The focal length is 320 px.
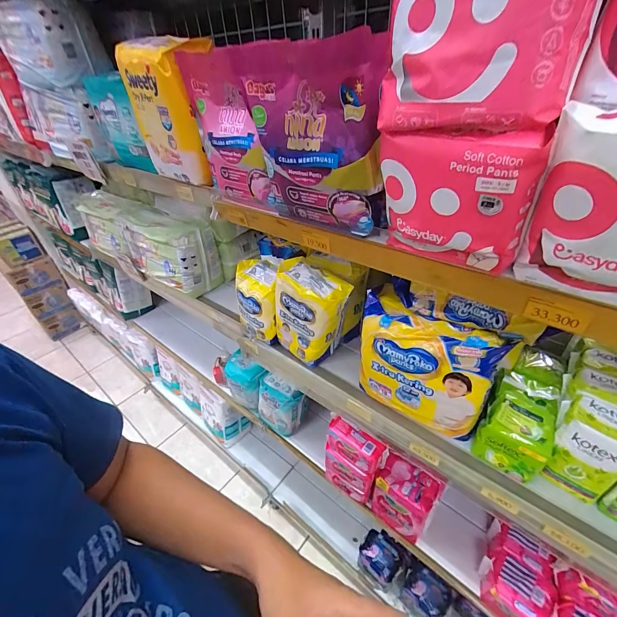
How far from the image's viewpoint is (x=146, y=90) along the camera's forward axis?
572 millimetres

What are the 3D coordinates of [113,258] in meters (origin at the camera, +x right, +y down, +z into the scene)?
(-0.739, -0.190, 1.224)

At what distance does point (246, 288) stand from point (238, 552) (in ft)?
1.73

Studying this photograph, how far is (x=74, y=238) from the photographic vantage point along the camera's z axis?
1.53m

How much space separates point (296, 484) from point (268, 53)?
1382 millimetres

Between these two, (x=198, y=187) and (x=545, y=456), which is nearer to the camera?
(x=545, y=456)

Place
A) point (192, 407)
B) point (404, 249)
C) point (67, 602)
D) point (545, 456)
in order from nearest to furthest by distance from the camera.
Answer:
point (67, 602) < point (404, 249) < point (545, 456) < point (192, 407)

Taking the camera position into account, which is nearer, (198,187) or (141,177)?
(198,187)

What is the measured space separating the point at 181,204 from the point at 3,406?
92.7 centimetres

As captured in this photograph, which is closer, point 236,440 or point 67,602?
point 67,602

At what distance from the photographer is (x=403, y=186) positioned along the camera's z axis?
323mm

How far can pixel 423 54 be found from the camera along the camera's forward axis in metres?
0.26

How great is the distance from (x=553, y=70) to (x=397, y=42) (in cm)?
11.9

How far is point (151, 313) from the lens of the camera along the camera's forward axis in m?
1.69

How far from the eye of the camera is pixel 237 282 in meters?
0.76

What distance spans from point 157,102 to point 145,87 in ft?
0.12

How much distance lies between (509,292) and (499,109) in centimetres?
17.2

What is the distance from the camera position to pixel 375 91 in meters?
0.31

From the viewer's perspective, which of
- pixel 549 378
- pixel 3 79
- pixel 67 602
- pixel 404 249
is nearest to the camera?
pixel 67 602

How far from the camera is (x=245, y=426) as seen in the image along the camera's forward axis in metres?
1.45

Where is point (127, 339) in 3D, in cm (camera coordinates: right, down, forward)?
(-102.2, 17.4, 182.2)

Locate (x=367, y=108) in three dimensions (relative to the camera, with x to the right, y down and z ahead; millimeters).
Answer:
(58, -198, 320)

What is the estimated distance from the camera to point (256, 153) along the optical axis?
472mm
